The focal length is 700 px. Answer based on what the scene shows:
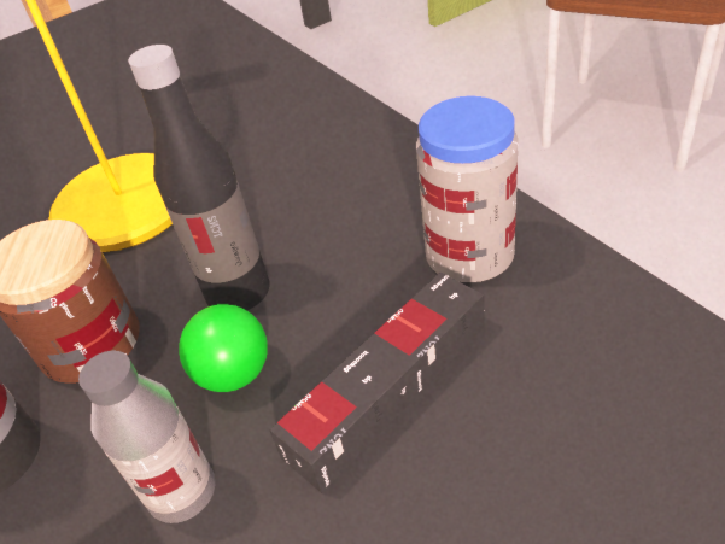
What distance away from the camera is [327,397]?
0.49 metres

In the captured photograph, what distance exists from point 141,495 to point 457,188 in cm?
30.8

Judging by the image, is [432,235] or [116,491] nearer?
[116,491]

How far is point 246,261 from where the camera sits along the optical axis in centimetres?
58.0

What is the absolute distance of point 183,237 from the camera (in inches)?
21.75

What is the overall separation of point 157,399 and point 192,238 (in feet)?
0.55

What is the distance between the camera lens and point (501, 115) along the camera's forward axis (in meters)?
0.52

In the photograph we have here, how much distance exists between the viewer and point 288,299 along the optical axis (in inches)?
24.15

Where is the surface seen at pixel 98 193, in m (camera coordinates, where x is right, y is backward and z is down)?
(-0.280, -0.735, -0.083)

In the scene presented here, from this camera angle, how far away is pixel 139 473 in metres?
0.43

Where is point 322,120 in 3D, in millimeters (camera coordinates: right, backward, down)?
(-47, -812, -177)

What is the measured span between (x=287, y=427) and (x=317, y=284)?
17.8cm

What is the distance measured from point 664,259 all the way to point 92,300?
1.54 metres

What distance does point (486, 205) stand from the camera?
1.753ft

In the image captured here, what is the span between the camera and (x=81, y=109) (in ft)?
2.16
